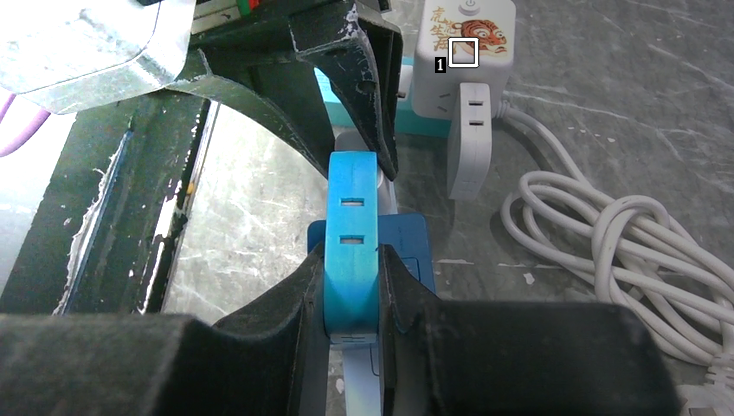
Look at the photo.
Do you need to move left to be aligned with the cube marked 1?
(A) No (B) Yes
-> (A)
